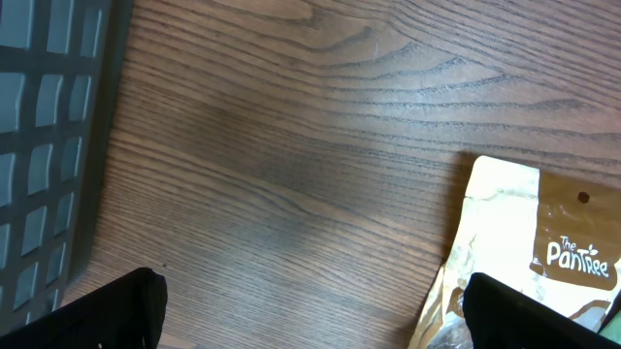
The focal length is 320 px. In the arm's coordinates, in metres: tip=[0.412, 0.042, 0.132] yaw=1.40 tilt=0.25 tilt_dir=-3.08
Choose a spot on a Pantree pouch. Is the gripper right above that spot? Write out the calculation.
Pantree pouch: at (538, 237)
Going straight down, the gripper lands at: (322, 180)
Gap right in the image ~ 0.136 m
Gap up in the image ~ -0.025 m
Image right, in the arm's axes = (cos(yaw), sin(yaw)) = (cos(1.40), sin(1.40)) = (0.170, 0.985)
Image up, in the arm's axes = (-sin(yaw), cos(yaw)) = (-0.985, 0.170)
Move = gap right * image right + gap up * image up = 0.136 * (0.170, 0.985) + (-0.025) * (-0.985, 0.170) = (0.048, 0.130) m
New position = tip + move = (0.412, 0.042) + (0.048, 0.130) = (0.460, 0.172) m
Length of the move = sqrt(0.048**2 + 0.130**2) = 0.139 m
Lined up (within 0.02 m)? 0.139 >= 0.02, so no
